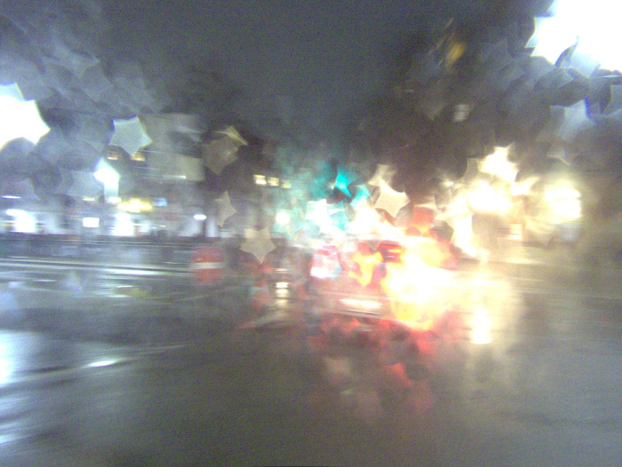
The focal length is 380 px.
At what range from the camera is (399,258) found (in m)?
4.77

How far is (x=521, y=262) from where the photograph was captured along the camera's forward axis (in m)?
23.1

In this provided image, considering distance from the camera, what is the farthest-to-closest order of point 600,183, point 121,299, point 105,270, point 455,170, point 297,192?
point 455,170
point 600,183
point 105,270
point 297,192
point 121,299

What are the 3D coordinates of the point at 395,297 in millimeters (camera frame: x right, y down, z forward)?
(1009, 734, 4605)

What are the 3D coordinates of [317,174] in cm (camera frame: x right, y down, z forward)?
(21, -200, 1354)

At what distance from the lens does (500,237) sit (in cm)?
2500

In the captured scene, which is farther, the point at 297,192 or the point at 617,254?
the point at 617,254

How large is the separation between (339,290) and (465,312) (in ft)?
12.5

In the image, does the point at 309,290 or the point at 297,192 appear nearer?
the point at 309,290

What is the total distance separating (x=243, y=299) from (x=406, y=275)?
4665mm

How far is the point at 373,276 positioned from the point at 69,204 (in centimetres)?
2813

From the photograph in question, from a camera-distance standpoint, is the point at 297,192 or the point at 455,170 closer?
the point at 297,192

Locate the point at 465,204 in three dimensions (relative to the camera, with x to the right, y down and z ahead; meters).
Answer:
(11.39, -2.07, 28.79)

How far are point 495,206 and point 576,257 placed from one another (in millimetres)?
6364

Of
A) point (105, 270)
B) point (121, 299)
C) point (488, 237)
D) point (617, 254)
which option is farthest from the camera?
point (488, 237)

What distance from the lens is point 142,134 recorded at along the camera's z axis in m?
6.36

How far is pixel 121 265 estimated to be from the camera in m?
14.9

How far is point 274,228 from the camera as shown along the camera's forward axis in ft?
178

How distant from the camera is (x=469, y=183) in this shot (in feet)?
93.3

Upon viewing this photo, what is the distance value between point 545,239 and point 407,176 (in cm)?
1375

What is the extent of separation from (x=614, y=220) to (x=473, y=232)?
7891mm

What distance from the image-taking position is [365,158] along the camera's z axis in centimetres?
2602

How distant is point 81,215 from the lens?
26955mm
